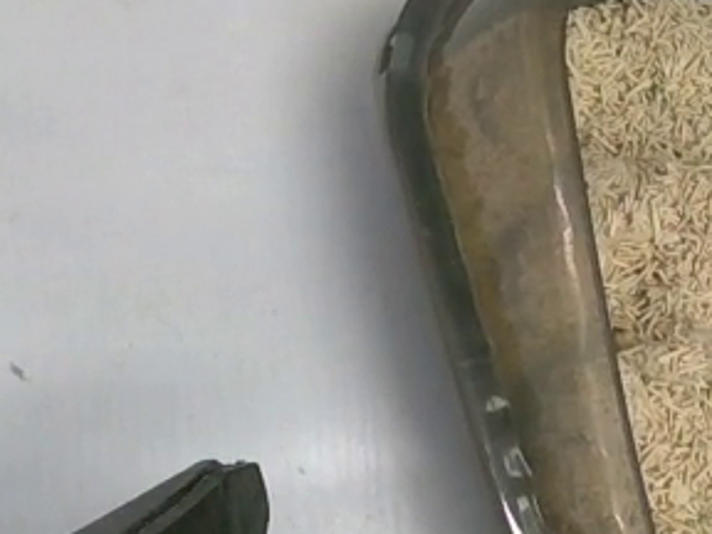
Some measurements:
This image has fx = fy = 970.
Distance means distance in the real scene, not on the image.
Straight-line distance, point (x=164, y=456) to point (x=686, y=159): 21 centimeters.
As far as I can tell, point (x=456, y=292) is 26 centimeters from the camera.
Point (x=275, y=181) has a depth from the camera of 33 centimeters.
